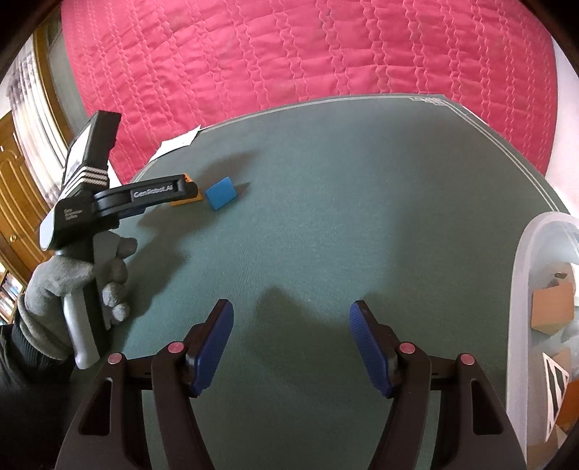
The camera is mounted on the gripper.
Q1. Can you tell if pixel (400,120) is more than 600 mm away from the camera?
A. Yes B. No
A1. B

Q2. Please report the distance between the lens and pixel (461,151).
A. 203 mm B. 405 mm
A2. A

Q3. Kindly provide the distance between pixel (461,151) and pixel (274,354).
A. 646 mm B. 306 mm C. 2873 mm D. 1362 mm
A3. B

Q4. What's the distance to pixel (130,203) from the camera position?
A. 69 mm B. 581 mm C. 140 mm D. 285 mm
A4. C

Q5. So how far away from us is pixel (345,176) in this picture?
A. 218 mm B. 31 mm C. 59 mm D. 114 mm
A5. A

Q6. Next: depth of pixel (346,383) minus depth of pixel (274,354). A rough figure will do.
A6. -22 mm

